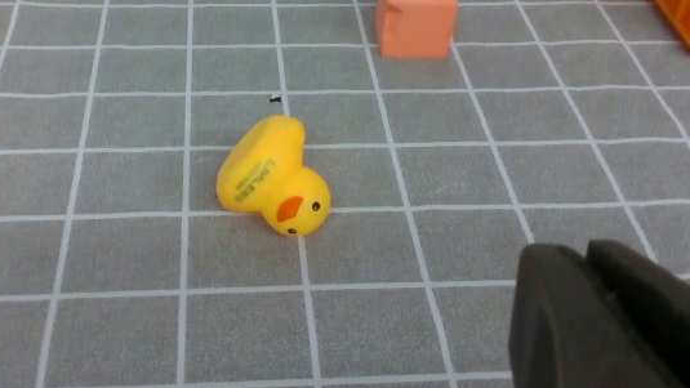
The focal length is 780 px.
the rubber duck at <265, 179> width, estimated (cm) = 4.7
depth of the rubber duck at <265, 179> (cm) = 32.6
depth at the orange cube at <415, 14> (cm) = 41.3
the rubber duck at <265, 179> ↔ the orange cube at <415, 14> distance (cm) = 14.2
